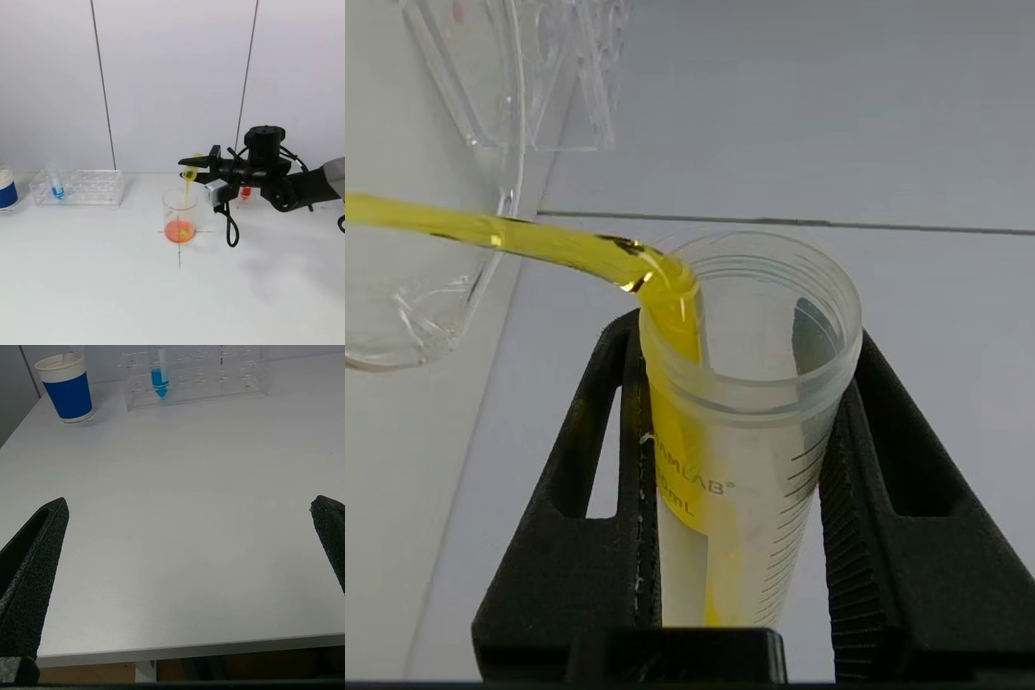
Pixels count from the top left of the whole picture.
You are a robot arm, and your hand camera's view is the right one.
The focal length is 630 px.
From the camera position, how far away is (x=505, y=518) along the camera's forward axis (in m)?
0.325

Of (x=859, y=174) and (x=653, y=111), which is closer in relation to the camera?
(x=859, y=174)

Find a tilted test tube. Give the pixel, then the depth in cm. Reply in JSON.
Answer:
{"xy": [744, 403], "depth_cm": 9.1}

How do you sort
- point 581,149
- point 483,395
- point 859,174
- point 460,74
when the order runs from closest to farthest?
point 460,74
point 483,395
point 859,174
point 581,149

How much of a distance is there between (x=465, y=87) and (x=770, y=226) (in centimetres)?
19.4

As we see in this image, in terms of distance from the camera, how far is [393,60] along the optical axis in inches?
10.04

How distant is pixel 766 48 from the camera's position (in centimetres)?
48.3

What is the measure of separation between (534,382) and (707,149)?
0.204 m

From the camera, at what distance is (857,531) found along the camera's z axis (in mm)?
81

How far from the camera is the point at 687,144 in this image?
0.445 metres

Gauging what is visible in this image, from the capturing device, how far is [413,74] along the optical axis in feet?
0.886

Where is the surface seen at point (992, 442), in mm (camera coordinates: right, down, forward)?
(157, 51, 326)

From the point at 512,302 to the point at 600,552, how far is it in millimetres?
342

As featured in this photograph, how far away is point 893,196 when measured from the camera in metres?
0.403

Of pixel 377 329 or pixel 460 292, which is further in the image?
pixel 460 292

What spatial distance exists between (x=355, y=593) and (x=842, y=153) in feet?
1.231

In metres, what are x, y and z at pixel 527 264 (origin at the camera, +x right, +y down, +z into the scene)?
(-0.107, -0.053, 0.410)

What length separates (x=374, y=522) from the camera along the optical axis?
25.9 centimetres
